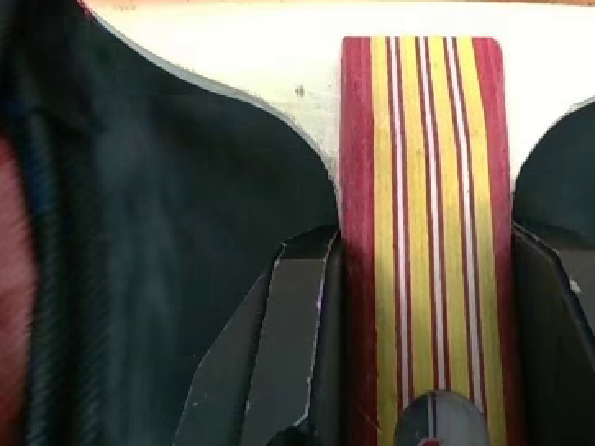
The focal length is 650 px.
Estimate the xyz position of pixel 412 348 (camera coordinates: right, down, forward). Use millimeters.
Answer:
(15, 16, 82)

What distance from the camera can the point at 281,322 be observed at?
0.228ft

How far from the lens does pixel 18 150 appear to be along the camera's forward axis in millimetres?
118

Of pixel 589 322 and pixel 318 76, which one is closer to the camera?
pixel 589 322

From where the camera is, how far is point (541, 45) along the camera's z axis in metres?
0.103

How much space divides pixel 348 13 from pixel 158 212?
0.162ft

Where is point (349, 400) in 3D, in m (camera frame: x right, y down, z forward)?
(0.007, 0.022, 0.082)

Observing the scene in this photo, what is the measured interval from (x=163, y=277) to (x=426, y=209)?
5.2cm

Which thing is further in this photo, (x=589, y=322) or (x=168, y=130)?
(x=168, y=130)

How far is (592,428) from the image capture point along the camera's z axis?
63 millimetres

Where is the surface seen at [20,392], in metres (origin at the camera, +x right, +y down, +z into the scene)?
(-0.044, 0.027, 0.108)

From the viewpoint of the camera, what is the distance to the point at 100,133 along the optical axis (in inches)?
4.90

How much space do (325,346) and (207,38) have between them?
0.197 feet

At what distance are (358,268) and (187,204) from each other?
0.046 m

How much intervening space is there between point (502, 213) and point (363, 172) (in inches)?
0.78

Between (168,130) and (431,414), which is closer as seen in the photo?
(431,414)

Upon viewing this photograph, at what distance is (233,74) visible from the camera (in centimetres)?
10.5

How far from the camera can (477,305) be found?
0.083 meters

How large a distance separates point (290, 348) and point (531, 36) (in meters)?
0.069

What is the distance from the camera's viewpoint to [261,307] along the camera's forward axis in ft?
0.238

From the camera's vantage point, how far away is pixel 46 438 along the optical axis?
0.108m
